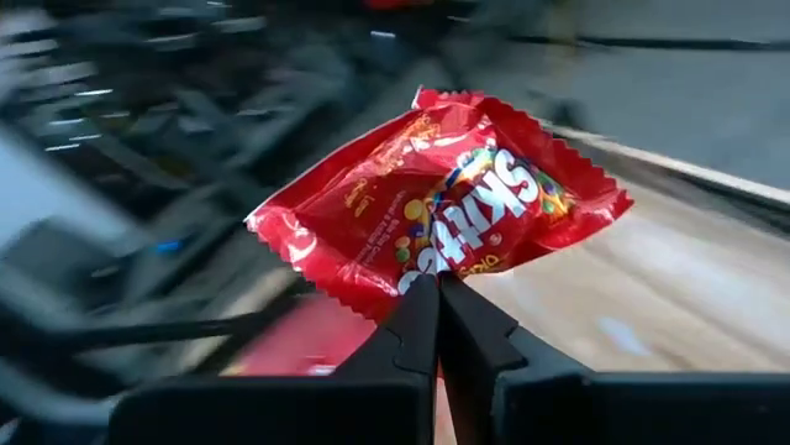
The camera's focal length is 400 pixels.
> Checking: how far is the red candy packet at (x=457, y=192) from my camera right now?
~11.2 centimeters.
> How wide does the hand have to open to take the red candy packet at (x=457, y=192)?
~5.5 centimeters.
